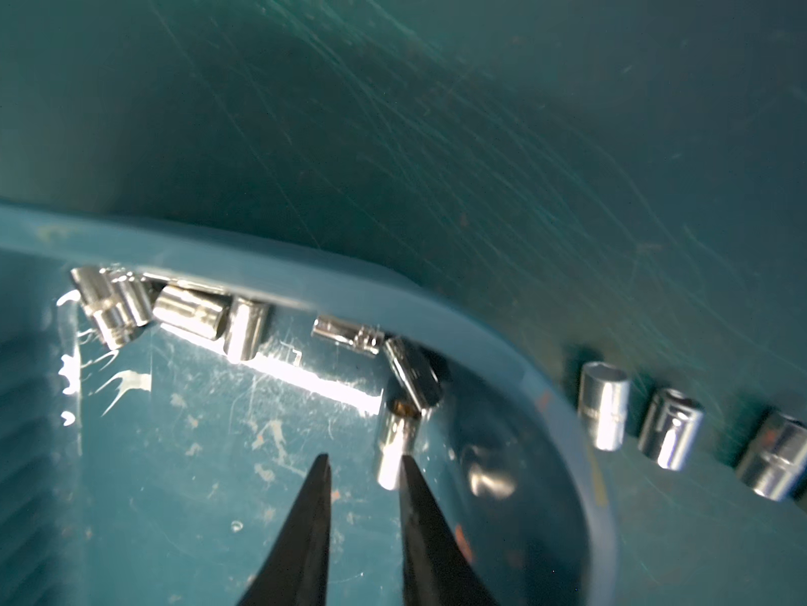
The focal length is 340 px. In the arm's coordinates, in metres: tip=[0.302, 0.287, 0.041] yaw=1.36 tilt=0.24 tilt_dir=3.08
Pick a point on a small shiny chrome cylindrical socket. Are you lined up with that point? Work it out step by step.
Small shiny chrome cylindrical socket: at (397, 441)
Where the gripper would land: (359, 431)
Offset right in the picture ≈ 0.013 m
Offset up in the picture ≈ 0.001 m
Picture right, in the arm's axes = (cos(yaw), sin(yaw)) = (cos(1.36), sin(1.36)) = (0.209, 0.978)
Picture up, in the arm's axes = (-sin(yaw), cos(yaw)) = (-0.978, 0.209)
Move = offset right × picture right + offset up × picture up = 0.013 × (0.209, 0.978) + 0.001 × (-0.978, 0.209) = (0.002, 0.013) m
New position = tip + move = (0.302, 0.287) + (0.002, 0.013) = (0.304, 0.300) m
Distance to move = √(0.002² + 0.013²) = 0.013 m
Lined up (within 0.02 m)? 0.013 < 0.02, so yes
